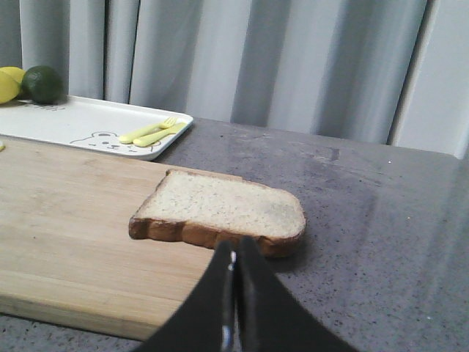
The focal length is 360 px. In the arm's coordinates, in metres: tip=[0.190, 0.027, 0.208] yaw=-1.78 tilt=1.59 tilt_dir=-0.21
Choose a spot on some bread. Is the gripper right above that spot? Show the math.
Bread: at (199, 209)
Going straight down, the gripper lands: below the image
Offset right in the image ≈ -0.027 m
Offset up in the image ≈ 0.178 m
Image right, in the arm's axes = (cos(yaw), sin(yaw)) = (cos(-1.78), sin(-1.78)) = (-0.208, -0.978)
Image up, in the arm's axes = (-sin(yaw), cos(yaw)) = (0.978, -0.208)
Move = offset right × image right + offset up × image up = -0.027 × (-0.208, -0.978) + 0.178 × (0.978, -0.208) = (0.180, -0.011) m
Goal = tip + move = (0.190, 0.027) + (0.180, -0.011) = (0.370, 0.016) m
Length of the move = √(0.180² + (-0.011)²) = 0.180 m
Lined up (within 0.02 m)? 0.180 ≥ 0.02, so no
